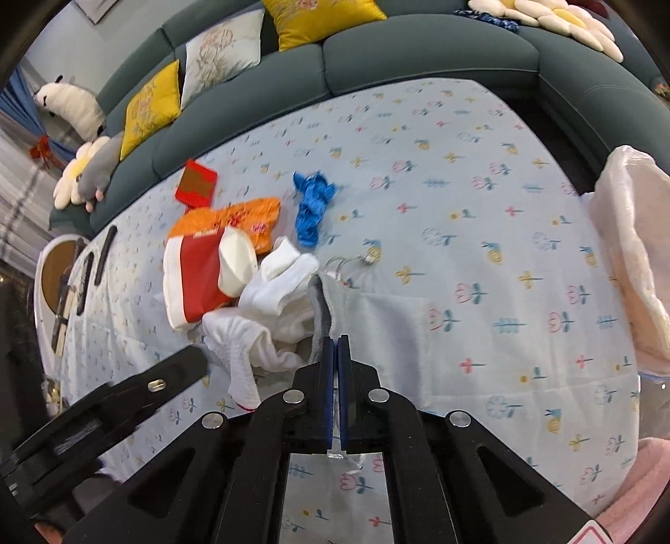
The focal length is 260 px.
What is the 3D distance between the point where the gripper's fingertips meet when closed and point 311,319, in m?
0.052

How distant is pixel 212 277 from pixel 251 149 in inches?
9.50

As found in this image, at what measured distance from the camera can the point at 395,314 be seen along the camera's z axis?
0.598ft

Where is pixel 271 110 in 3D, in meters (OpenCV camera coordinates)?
(-0.190, -0.502, 0.624)

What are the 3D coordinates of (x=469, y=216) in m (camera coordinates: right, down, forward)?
(0.110, -0.054, 0.192)

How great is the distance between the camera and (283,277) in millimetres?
183

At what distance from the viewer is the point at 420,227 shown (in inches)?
8.00

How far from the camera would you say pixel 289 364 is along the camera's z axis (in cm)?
17.6

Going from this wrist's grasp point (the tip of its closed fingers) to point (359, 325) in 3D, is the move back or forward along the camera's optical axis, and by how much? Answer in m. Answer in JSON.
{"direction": "forward", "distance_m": 0.053}

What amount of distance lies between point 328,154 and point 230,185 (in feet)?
0.476

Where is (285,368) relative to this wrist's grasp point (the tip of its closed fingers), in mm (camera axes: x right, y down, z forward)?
(-37, 25, 46)

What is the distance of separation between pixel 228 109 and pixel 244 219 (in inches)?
26.54

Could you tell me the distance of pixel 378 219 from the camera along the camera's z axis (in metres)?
0.219

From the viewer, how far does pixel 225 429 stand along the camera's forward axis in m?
0.062

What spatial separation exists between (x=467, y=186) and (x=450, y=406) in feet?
0.598

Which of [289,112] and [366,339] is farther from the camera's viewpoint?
[289,112]

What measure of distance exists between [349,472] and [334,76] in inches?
31.87

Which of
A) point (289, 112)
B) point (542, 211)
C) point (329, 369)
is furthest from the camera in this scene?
point (289, 112)

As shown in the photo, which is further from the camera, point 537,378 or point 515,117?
point 515,117

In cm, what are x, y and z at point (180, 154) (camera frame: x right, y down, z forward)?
(-54.7, -44.7, 71.0)

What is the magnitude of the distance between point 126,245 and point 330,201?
43.7 centimetres

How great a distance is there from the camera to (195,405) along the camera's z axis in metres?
0.207

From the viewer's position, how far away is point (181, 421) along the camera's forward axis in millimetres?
205

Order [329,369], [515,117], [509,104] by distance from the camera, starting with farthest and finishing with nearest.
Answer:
1. [509,104]
2. [515,117]
3. [329,369]

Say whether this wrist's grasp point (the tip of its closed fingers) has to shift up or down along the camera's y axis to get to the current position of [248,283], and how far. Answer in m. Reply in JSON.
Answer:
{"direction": "up", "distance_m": 0.035}

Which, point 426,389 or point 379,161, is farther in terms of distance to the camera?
point 379,161

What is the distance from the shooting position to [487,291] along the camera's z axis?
0.167 m
